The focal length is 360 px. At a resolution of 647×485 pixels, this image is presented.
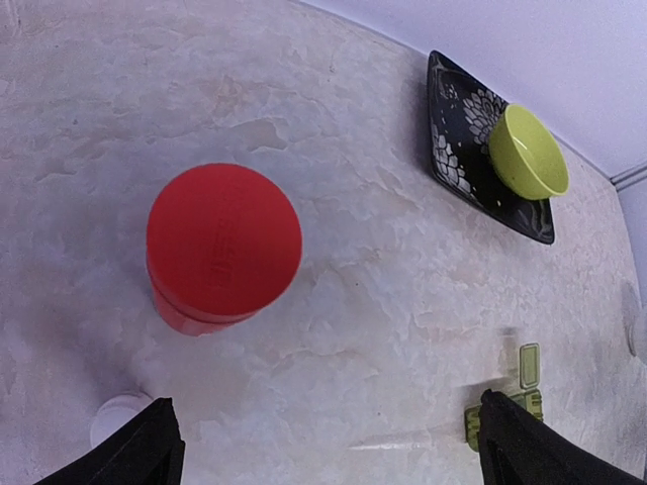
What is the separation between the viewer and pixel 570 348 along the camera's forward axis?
0.349m

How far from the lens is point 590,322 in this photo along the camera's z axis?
1.275 feet

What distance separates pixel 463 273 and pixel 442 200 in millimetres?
69

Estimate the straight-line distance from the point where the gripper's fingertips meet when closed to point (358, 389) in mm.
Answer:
140

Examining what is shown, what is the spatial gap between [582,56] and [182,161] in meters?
0.532

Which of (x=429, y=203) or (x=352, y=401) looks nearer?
(x=352, y=401)

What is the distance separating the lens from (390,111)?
323 millimetres

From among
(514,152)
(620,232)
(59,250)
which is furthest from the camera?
(620,232)

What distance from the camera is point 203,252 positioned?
0.344ft

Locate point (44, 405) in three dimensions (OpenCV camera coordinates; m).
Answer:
(-0.155, 0.090, 0.140)

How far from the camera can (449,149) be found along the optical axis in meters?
0.328

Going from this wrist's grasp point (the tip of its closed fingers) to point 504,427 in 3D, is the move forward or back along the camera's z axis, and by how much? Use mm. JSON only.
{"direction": "back", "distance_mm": 17}

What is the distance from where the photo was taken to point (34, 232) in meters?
0.165

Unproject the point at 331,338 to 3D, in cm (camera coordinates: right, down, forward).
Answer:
(0.4, 6.2, 22.8)

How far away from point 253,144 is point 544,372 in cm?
35.9

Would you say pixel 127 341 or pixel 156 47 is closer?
pixel 127 341

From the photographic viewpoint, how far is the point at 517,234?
0.355 metres

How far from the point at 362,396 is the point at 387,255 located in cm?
10.6

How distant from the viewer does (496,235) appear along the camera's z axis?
337 mm

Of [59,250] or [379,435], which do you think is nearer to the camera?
[59,250]

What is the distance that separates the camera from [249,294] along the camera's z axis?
0.353 feet

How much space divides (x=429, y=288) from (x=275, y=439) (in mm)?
163

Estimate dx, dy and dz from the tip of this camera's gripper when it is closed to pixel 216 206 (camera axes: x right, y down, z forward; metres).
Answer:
(-0.036, -0.062, 0.017)

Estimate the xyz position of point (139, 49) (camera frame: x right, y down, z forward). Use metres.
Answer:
(-0.149, -0.156, 0.230)

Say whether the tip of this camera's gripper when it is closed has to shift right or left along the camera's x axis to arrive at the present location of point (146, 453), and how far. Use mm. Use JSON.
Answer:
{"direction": "left", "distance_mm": 48}

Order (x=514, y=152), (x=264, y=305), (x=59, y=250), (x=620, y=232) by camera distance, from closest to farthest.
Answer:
1. (x=264, y=305)
2. (x=59, y=250)
3. (x=514, y=152)
4. (x=620, y=232)

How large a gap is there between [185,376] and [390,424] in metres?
0.142
